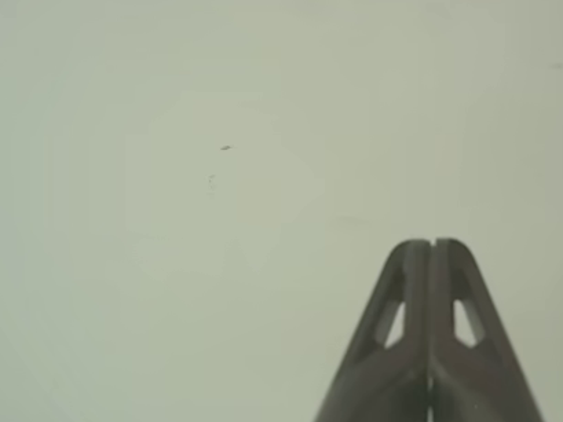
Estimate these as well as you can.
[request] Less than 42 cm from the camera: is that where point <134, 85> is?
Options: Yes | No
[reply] No
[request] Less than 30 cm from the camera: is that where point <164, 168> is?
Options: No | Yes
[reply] No
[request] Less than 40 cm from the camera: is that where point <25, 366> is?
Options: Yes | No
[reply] No
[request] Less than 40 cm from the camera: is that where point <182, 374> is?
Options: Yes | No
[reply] No
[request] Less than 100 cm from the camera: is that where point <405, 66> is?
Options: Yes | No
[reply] Yes
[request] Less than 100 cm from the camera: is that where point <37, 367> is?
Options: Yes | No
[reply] Yes
